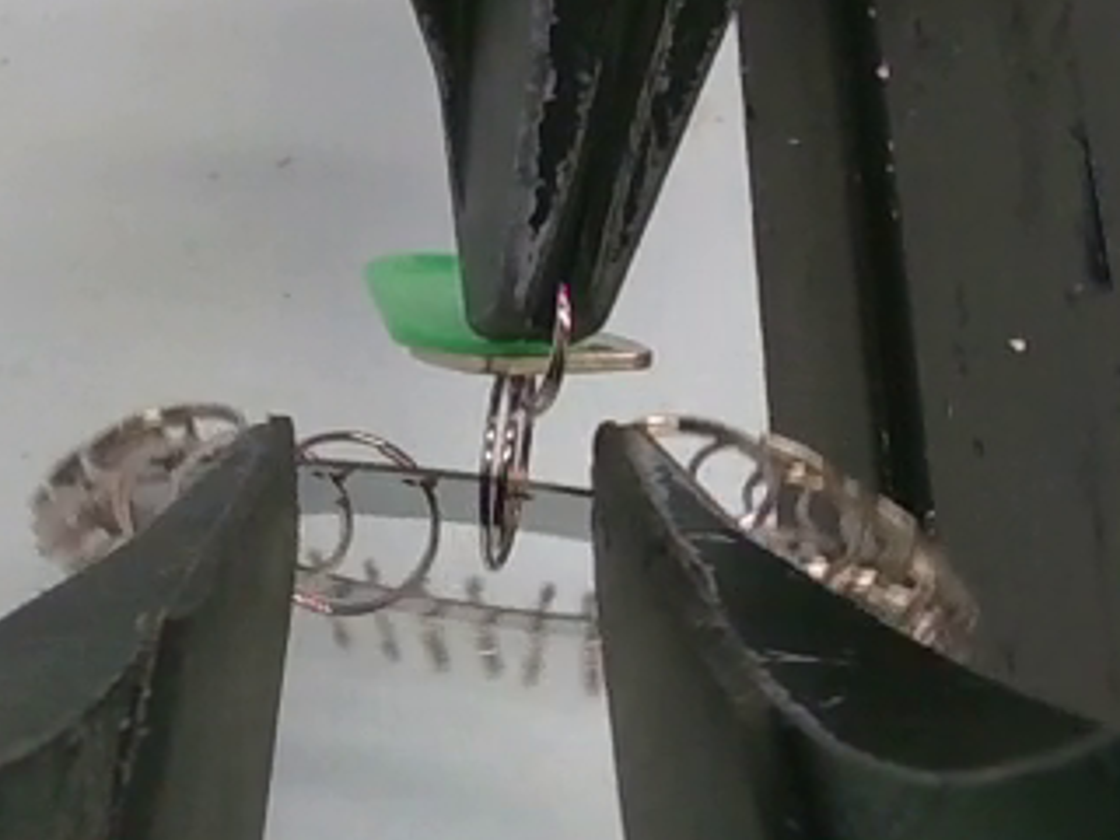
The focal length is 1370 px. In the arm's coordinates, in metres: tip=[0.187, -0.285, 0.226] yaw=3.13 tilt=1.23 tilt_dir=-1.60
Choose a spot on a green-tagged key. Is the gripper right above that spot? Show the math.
Green-tagged key: pixel (418, 285)
Spot straight below the gripper: (420, 643)
Gap right in the picture ≈ -0.002 m
Gap up in the picture ≈ 0.018 m
Picture right, in the arm's axes = (cos(yaw), sin(yaw)) = (cos(3.13), sin(3.13)) = (-1.000, 0.012)
Picture up, in the arm's axes = (-sin(yaw), cos(yaw)) = (-0.012, -1.000)
Move = gap right × picture right + gap up × picture up = -0.002 × (-1.000, 0.012) + 0.018 × (-0.012, -1.000) = (0.002, -0.018) m
Target = tip + move = (0.187, -0.285) + (0.002, -0.018) = (0.189, -0.303) m
Distance to move = √(0.002² + (-0.018)²) = 0.018 m
Lined up (within 0.02 m)? 0.018 < 0.02, so yes
